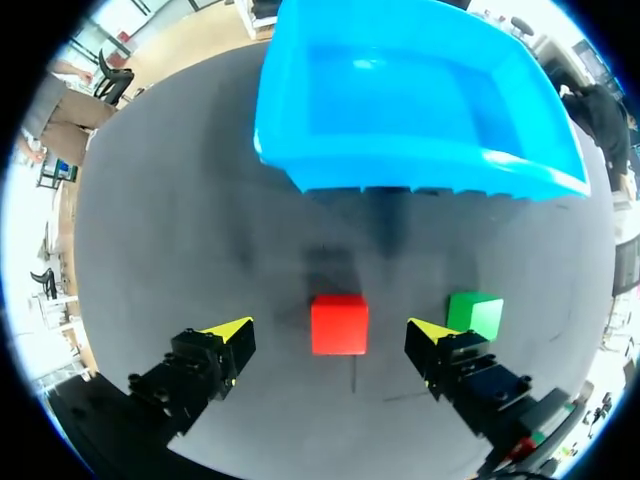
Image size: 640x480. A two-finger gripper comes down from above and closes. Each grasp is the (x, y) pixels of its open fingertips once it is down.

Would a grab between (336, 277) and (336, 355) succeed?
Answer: Yes

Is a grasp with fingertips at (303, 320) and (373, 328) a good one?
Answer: Yes

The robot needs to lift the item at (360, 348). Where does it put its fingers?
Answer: [[298, 318], [379, 318]]

